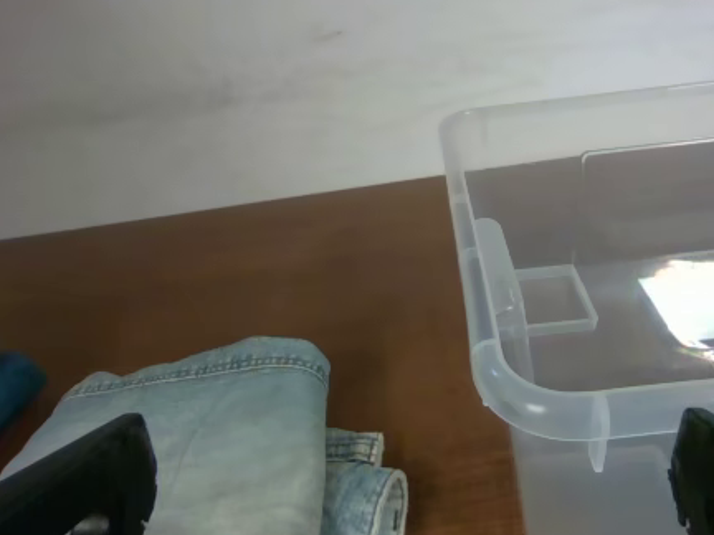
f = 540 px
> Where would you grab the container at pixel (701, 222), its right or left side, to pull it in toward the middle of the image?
Left.
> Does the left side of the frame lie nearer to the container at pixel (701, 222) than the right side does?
No.
